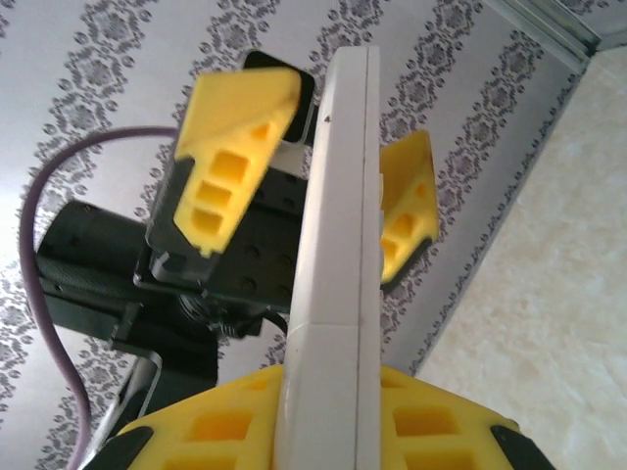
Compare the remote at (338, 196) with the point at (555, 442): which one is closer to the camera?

remote at (338, 196)

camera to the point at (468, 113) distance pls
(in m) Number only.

0.615

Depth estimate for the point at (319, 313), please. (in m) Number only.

0.067

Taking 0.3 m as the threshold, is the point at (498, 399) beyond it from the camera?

yes

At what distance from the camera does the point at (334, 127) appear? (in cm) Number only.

9.3

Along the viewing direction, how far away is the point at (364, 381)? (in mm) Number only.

61

